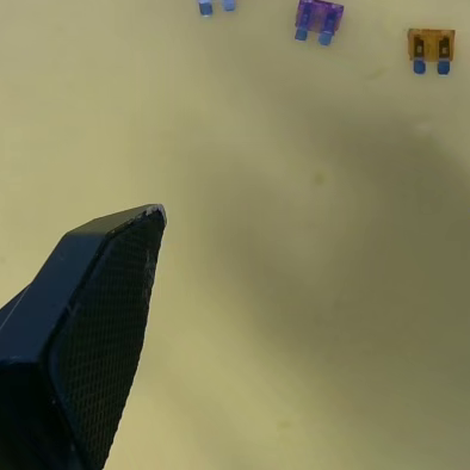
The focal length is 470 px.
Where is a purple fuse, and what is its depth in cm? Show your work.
Location: (317, 16)
Endpoints: (296, 16), (338, 27)
Apparent span = √((338 - 296)² + (27 - 16)²) = 43 px
Actual span ≈ 1.8 cm
Distance from the camera = focal length × actual span / apparent span = 470 × 1.8 / 43 = 19.7 cm
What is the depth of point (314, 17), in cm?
19.7
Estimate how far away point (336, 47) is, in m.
0.199
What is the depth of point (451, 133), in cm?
18.8
